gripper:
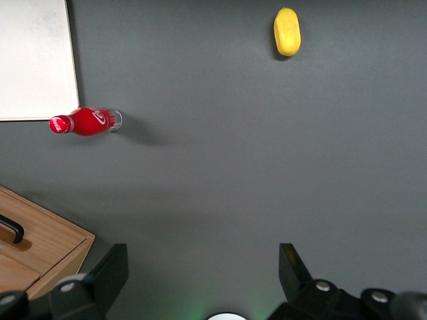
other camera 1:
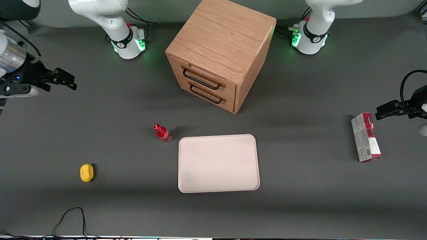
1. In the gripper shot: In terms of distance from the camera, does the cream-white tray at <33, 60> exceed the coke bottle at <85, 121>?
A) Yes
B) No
A
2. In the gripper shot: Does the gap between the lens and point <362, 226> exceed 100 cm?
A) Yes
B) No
B
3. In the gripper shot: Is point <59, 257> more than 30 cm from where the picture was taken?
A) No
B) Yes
B
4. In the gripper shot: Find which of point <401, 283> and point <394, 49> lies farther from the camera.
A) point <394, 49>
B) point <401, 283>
B
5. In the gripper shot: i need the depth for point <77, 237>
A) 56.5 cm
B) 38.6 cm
A
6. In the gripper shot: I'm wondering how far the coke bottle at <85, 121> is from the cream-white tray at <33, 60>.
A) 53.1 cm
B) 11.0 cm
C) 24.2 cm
C
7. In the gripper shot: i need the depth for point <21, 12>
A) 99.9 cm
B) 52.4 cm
B
